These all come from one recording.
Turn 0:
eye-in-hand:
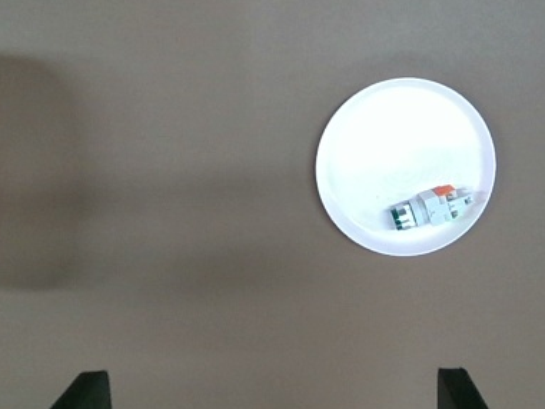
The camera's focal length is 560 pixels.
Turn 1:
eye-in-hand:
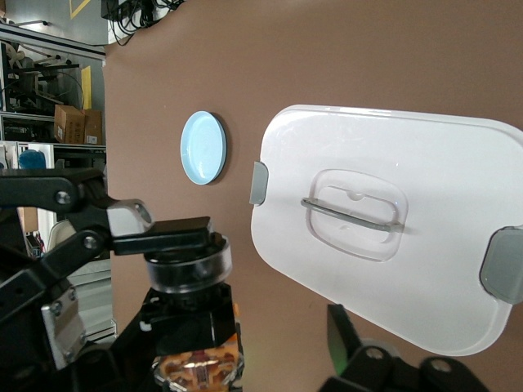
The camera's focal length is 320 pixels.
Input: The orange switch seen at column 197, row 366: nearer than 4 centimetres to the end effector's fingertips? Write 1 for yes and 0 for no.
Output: 0
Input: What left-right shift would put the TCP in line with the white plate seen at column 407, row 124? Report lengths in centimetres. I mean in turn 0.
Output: right: 11.4 centimetres
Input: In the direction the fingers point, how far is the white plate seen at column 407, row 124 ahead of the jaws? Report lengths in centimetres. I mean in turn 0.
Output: 42.1 centimetres
